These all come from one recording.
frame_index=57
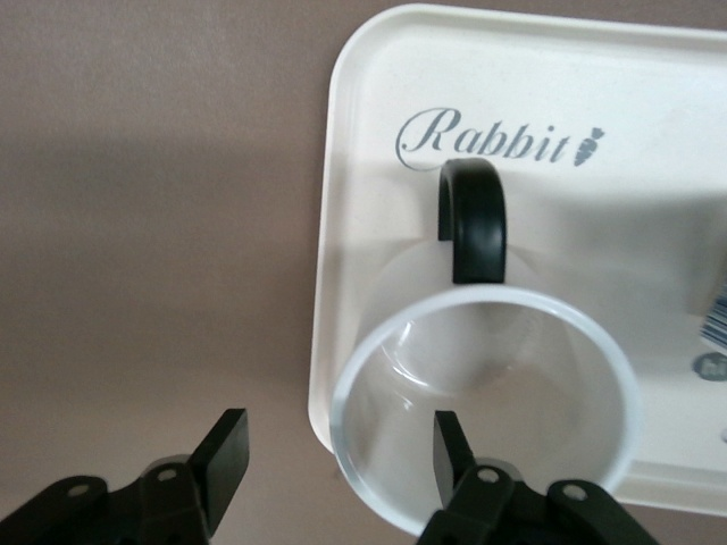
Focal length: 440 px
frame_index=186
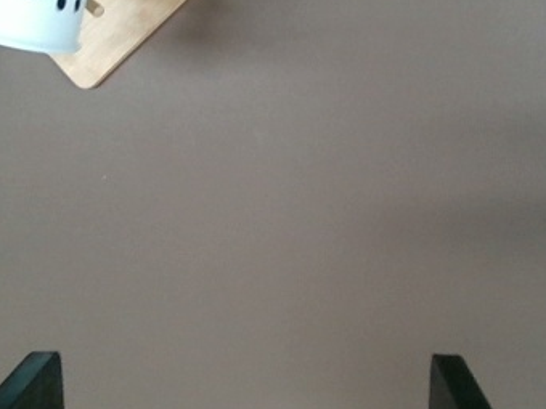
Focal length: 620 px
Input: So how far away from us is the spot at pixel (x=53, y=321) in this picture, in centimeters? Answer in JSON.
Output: {"answer_cm": 67.8}
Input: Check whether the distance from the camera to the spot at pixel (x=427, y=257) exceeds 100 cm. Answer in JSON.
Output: {"answer": false}
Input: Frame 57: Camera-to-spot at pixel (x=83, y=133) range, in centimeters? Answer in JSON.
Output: {"answer_cm": 20.4}
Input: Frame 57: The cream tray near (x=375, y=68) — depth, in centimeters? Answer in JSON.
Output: {"answer_cm": 18.4}
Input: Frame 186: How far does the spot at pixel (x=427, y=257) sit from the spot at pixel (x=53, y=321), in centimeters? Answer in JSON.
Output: {"answer_cm": 39.8}
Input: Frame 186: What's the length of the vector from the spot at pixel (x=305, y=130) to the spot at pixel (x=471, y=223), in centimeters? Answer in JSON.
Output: {"answer_cm": 18.7}
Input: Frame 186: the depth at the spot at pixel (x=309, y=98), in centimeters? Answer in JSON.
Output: {"answer_cm": 60.4}
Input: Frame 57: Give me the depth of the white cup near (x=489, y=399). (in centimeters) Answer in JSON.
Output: {"answer_cm": 21.6}
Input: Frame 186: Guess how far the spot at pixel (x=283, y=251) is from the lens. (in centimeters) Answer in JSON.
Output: {"answer_cm": 63.7}
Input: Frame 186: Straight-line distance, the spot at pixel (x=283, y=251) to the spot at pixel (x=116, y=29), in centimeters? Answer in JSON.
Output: {"answer_cm": 27.5}
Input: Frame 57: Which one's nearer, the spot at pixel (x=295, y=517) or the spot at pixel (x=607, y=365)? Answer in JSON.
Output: {"answer": "spot at pixel (x=607, y=365)"}
